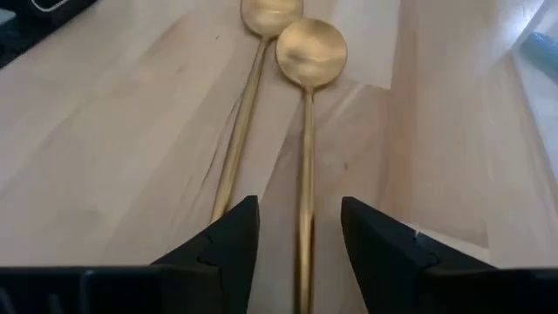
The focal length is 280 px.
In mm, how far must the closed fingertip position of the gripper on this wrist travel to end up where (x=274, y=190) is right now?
17

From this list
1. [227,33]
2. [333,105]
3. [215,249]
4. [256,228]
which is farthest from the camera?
[227,33]

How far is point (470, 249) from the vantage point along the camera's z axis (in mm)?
112

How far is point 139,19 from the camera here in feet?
0.562

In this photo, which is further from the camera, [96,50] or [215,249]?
[96,50]

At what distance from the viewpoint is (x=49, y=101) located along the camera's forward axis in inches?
5.18

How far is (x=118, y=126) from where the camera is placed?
128mm

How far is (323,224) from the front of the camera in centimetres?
11.2

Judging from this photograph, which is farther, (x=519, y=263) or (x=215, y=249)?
(x=519, y=263)

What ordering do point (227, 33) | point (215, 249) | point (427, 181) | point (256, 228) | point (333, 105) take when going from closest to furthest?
point (215, 249)
point (256, 228)
point (427, 181)
point (333, 105)
point (227, 33)

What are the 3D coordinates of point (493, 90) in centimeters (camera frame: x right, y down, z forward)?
(12.7, -4.1, 16.7)

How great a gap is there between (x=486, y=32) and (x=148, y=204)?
0.245 meters

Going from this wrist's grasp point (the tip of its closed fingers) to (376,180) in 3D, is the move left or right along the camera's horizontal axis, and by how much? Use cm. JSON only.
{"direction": "right", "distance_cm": 3.2}

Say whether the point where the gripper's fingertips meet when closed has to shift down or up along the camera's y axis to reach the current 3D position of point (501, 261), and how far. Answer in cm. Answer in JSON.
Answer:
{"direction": "down", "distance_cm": 2.2}

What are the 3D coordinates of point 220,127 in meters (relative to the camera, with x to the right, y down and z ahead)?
(-0.028, -0.014, 0.133)

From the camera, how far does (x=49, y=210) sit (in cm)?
10.5

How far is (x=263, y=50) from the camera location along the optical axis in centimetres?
16.4

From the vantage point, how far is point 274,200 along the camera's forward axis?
4.56 inches

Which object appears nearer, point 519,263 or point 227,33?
point 519,263

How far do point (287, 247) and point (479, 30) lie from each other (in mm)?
211

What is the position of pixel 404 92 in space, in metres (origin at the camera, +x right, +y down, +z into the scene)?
(0.071, -0.037, 0.159)

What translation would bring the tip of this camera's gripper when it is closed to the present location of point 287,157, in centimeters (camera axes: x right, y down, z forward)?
(-0.7, -1.9, 1.9)

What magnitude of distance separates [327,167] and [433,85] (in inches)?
3.61

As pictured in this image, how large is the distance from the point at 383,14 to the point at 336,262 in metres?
0.179

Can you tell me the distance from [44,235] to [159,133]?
5.6 cm

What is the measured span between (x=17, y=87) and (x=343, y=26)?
0.604ft

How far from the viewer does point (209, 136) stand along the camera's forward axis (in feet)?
0.426
